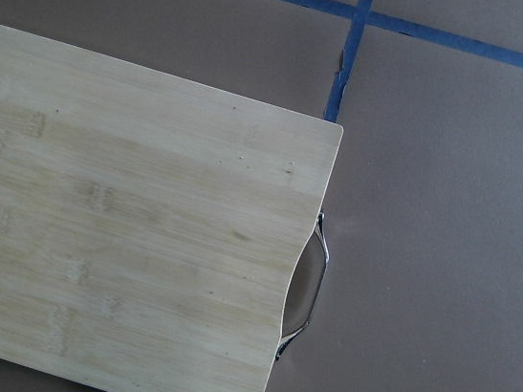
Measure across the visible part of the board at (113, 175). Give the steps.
Physical size ≈ 24.2 cm
Opposite edges: (55, 374), (146, 68)
Size in pixels = sqrt((146 - 55)^2 + (374 - 68)^2) = 319 px
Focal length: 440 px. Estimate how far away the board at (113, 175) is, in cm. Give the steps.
Depth = focal length * physical size / size in pixels = 440 * 24.2 / 319 = 33.4 cm
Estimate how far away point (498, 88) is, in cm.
33.4
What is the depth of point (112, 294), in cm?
33.3
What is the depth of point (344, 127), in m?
0.337
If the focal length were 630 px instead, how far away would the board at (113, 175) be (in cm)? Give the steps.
Depth = focal length * physical size / size in pixels = 630 * 24.2 / 319 = 47.8 cm
